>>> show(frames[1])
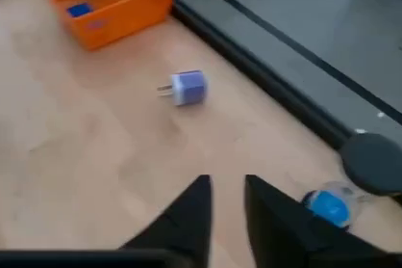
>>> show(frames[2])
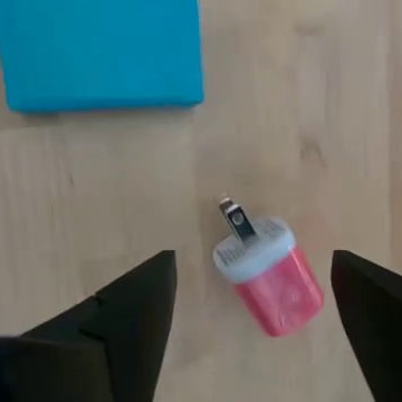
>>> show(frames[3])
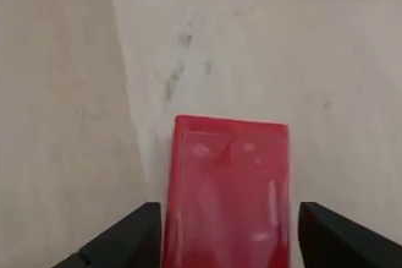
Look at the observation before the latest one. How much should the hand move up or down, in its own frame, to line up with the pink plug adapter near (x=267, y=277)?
down 0.013 metres
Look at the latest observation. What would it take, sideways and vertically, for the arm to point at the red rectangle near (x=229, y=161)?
left 0.000 metres; up 0.013 metres
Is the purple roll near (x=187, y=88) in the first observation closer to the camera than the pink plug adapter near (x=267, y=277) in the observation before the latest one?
no
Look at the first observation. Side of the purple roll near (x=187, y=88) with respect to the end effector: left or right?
left
